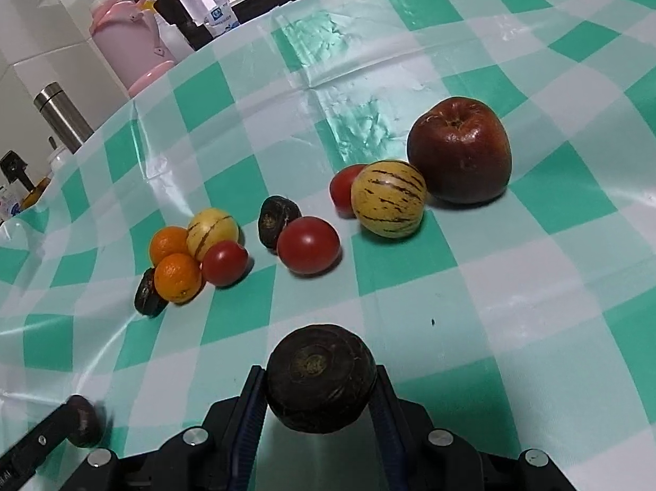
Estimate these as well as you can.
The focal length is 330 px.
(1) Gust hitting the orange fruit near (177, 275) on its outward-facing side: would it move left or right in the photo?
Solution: right
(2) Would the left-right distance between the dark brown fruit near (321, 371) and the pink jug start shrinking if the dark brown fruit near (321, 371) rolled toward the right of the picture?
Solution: no
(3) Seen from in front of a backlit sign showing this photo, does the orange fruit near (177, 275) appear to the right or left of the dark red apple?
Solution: left
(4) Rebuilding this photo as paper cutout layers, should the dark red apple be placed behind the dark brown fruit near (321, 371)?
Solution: yes
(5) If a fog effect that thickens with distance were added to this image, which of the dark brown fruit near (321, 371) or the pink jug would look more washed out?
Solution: the pink jug
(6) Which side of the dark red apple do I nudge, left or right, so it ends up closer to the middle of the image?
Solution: right
